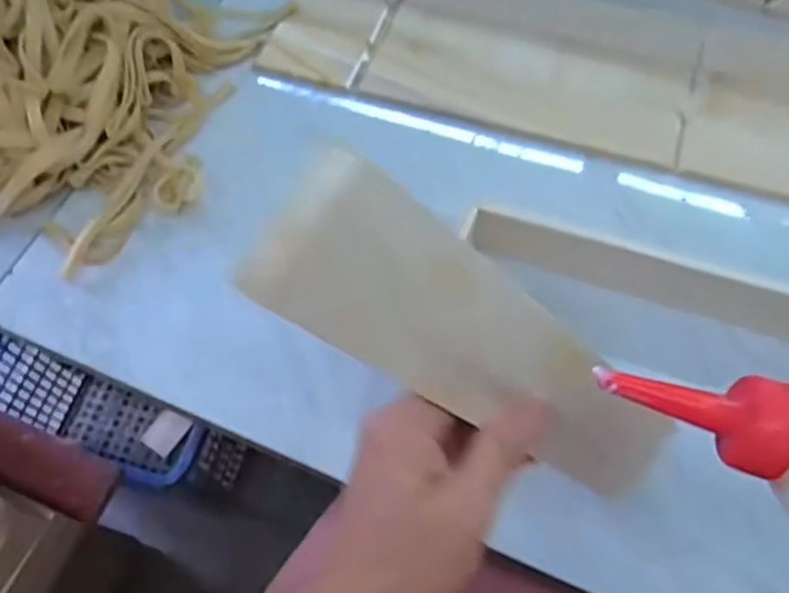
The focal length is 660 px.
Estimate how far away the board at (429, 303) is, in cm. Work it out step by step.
Endpoints: (276, 215), (653, 464)
Real span ≈ 19.3 cm
Span in the image = √((653 − 276)² + (464 − 215)²) = 452 px
Distance = focal length × real span / span in the image = 660 × 19.3 / 452 = 28.2 cm
